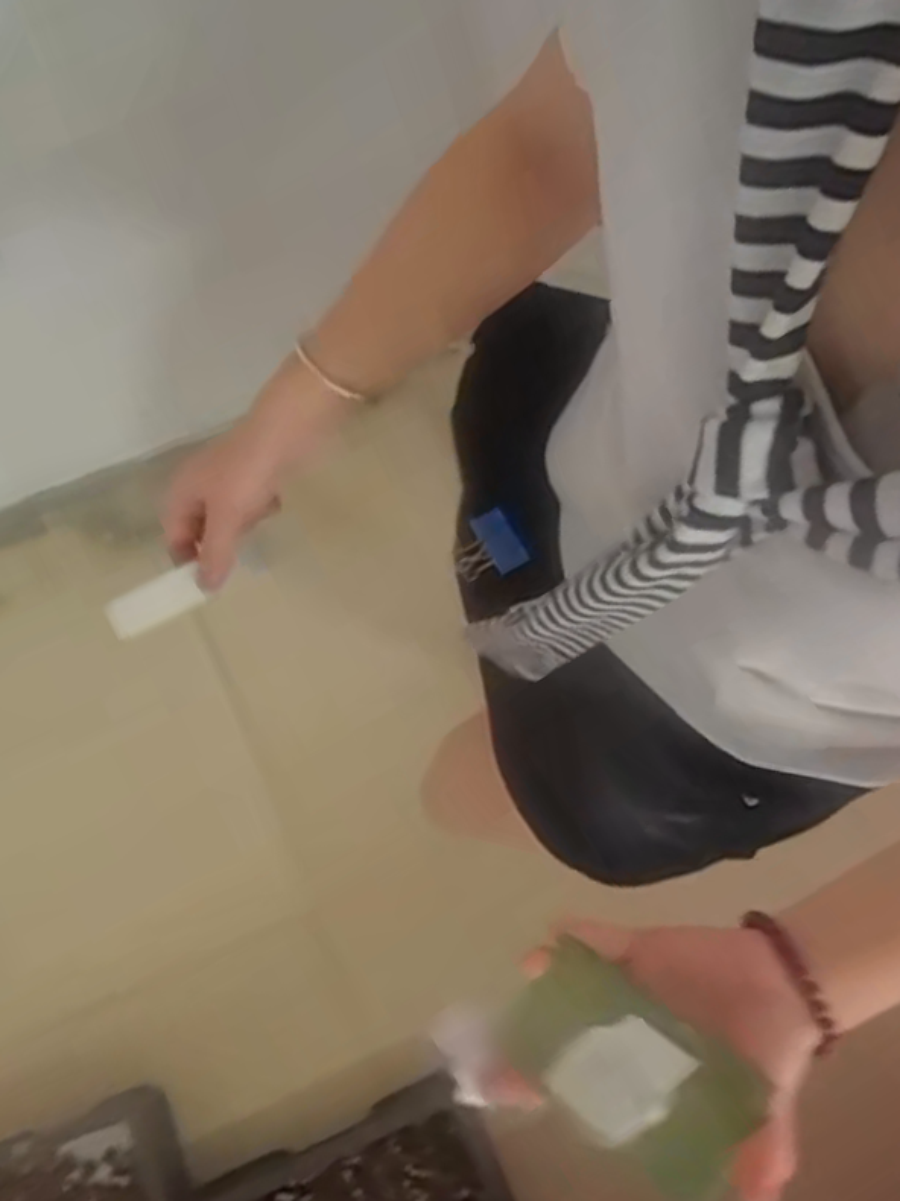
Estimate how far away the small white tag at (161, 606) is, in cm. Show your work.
Endpoints: (110, 626), (198, 581)
Real size ≈ 6.1 cm
Apparent size = √((198 − 110)² + (626 − 581)²) = 99 px
Focal length ≈ 940 px
Distance = focal length × real size / apparent size = 940 × 6.1 / 99 = 57.9 cm
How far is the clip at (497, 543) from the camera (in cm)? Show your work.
Endpoints: (455, 565), (521, 533)
Real size ≈ 4.6 cm
Apparent size = √((521 − 455)² + (565 − 533)²) = 73 px
Distance = focal length × real size / apparent size = 940 × 4.6 / 73 = 59.2 cm
